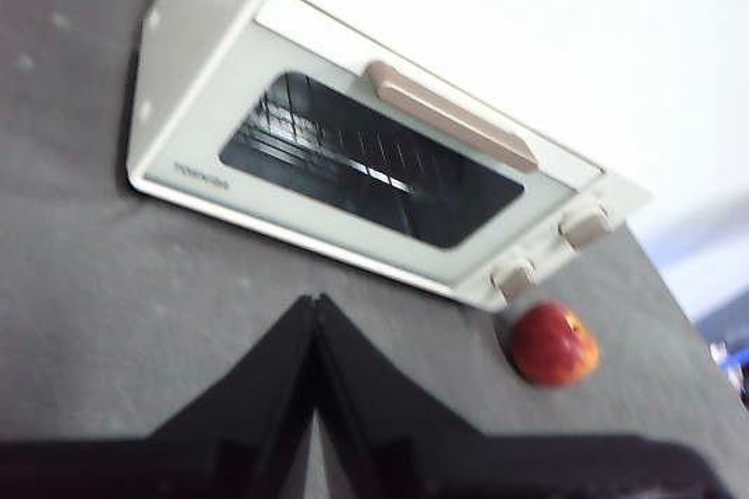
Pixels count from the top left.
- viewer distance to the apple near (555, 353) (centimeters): 56.6
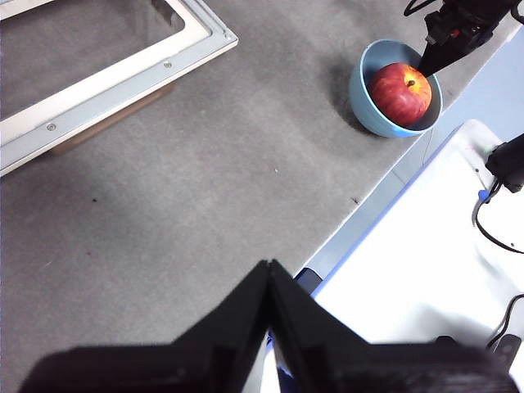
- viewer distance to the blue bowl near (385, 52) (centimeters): 46.6
